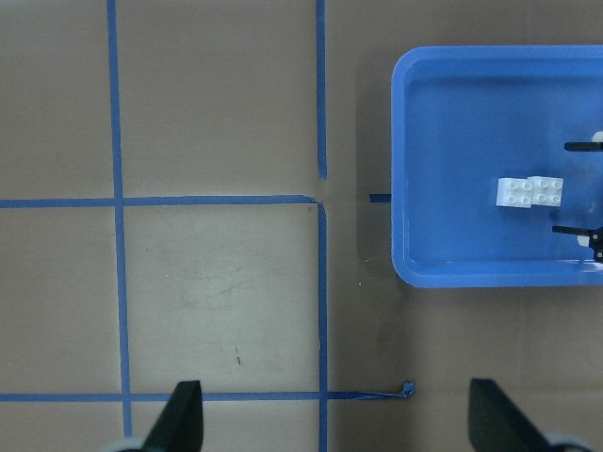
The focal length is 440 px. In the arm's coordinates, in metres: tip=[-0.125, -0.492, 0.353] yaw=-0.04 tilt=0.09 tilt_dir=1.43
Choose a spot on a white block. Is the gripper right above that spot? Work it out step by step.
White block: at (513, 193)
Where the gripper would land: (314, 268)
Offset right in the picture ≈ 0.227 m
Offset up in the picture ≈ 0.083 m
Picture right, in the arm's axes = (cos(yaw), sin(yaw)) = (cos(-0.04), sin(-0.04)) = (0.999, -0.040)
Picture up, in the arm's axes = (-sin(yaw), cos(yaw)) = (0.040, 0.999)
Move = offset right × picture right + offset up × picture up = 0.227 × (0.999, -0.040) + 0.083 × (0.040, 0.999) = (0.230, 0.074) m
Target = tip + move = (-0.125, -0.492) + (0.230, 0.074) = (0.105, -0.418) m
Length of the move = √(0.230² + 0.074²) = 0.242 m
Lined up (within 0.02 m)? 0.242 ≥ 0.02, so no
